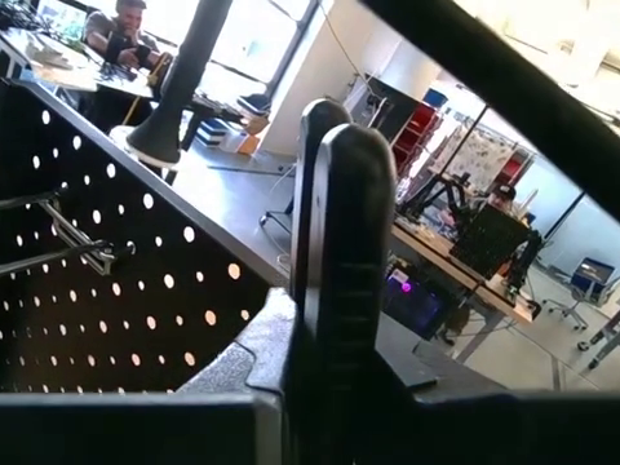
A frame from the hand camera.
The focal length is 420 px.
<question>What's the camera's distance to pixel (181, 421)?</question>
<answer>~0.03 m</answer>
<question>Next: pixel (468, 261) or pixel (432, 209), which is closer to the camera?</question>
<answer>Pixel (468, 261)</answer>
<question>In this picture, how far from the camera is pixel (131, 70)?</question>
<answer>~2.37 m</answer>
